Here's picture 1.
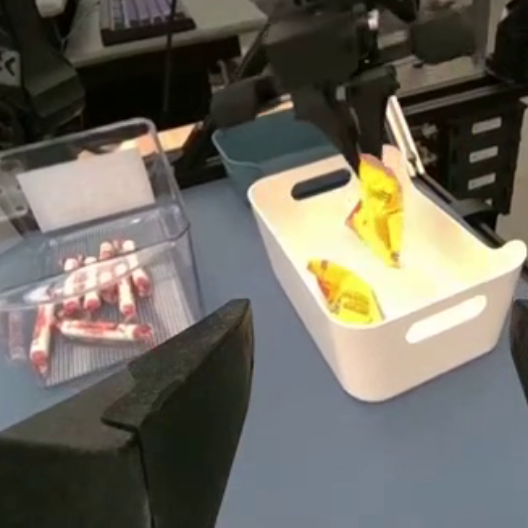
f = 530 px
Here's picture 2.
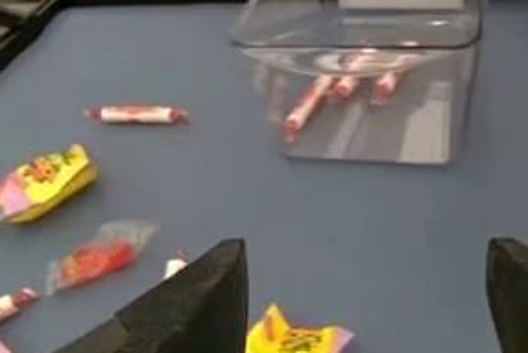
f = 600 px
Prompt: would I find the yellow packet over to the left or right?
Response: left

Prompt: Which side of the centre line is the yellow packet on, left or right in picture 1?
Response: right

